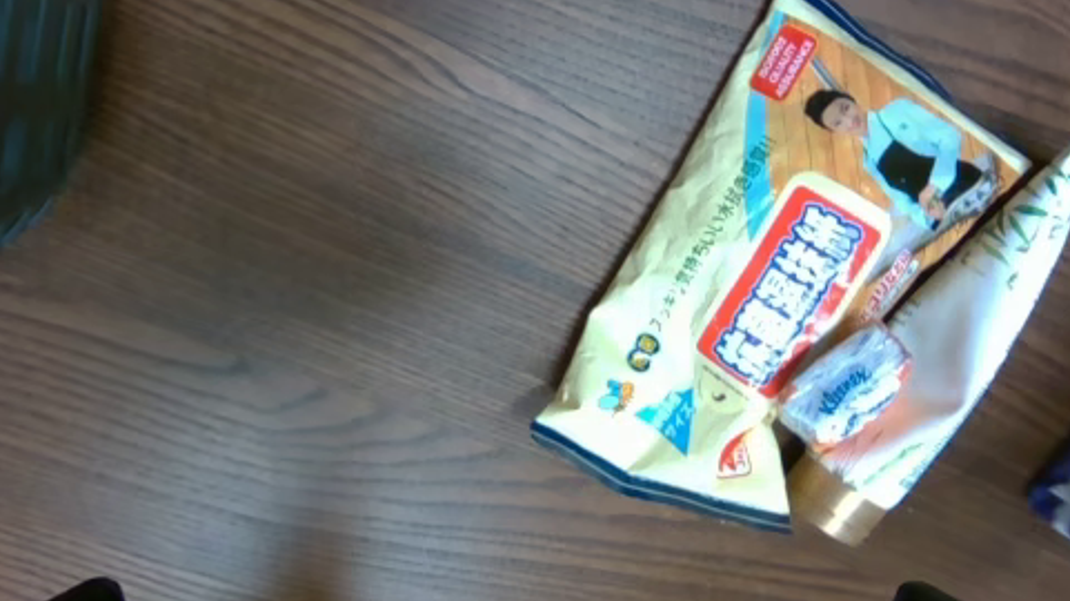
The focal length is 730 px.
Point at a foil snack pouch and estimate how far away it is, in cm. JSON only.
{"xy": [841, 174], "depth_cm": 32.2}
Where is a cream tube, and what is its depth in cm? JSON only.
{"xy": [955, 326], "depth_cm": 33.2}
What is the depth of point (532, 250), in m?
0.33
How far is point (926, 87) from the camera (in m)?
0.32
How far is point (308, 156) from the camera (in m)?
0.31
